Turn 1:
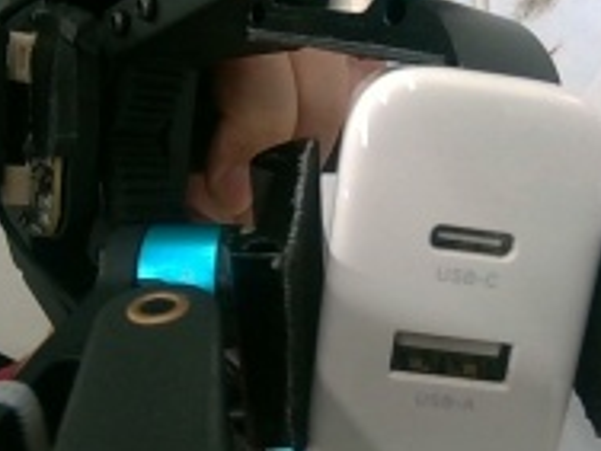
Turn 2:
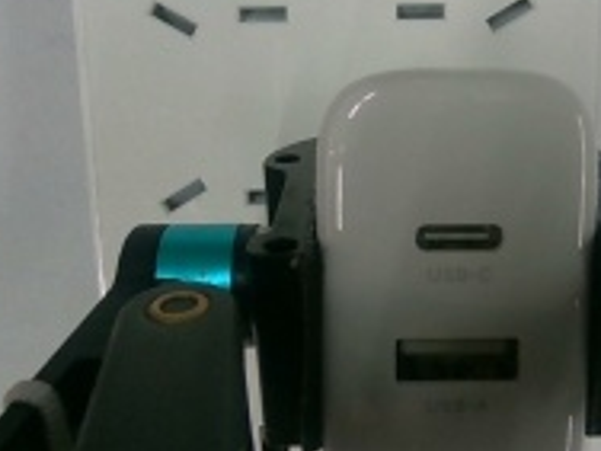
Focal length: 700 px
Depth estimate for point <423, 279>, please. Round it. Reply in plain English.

About 7 cm.

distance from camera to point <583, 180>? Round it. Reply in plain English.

Depth: 7 cm.

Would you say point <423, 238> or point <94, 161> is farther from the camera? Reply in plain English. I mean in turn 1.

I think point <94, 161>.

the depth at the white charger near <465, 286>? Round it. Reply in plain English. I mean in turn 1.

Roughly 8 cm from the viewpoint.

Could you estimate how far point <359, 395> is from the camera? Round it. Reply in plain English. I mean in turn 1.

Close to 9 cm.

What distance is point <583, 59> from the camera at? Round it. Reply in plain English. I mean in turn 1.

Point <583, 59> sits about 28 cm away.

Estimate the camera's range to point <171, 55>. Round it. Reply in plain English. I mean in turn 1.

It's about 14 cm away.

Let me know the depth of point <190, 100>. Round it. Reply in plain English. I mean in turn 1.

16 cm, roughly.

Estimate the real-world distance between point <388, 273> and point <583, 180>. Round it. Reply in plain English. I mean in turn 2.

Best guess: 2 cm.

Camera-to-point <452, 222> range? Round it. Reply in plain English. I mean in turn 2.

About 7 cm from the camera.

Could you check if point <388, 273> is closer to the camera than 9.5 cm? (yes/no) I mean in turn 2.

yes

